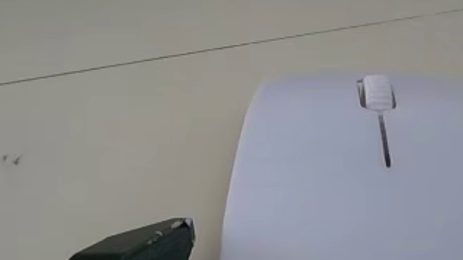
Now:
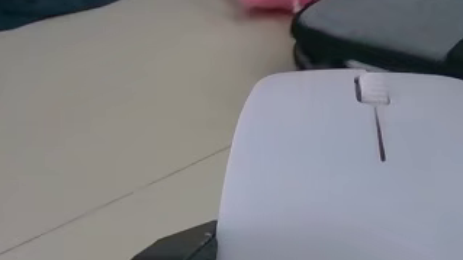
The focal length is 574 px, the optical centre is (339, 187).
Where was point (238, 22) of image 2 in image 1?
out of view
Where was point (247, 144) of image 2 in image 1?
moved
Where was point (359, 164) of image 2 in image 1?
moved
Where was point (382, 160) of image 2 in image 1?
moved
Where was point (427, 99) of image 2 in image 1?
moved
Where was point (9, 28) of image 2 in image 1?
out of view
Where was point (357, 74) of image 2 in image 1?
moved
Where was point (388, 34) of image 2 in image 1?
out of view
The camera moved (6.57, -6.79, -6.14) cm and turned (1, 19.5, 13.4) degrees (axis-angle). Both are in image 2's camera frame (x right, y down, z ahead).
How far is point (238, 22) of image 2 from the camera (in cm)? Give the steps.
In image 1: out of view, so can't triangulate
Depth by eye ≈ 43.3 cm
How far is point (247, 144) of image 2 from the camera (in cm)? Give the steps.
In image 1: it moved, so can't triangulate
Depth by eye ≈ 10.5 cm
